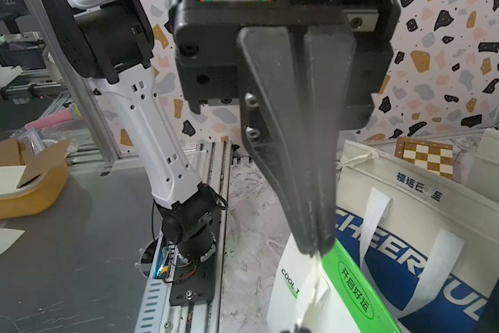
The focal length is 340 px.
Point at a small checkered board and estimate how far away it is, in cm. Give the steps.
Pixel: (429, 154)
Edge pixels: (395, 152), (453, 162)
Span in pixels = √((453 - 395)² + (162 - 152)²) = 59 px
True span ≈ 12.0 cm
Depth = focal length · true span / span in pixels = 340 · 12.0 / 59 = 69.2 cm
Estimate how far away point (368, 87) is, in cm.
17.7
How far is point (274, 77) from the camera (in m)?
0.12
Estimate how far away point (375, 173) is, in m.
0.40
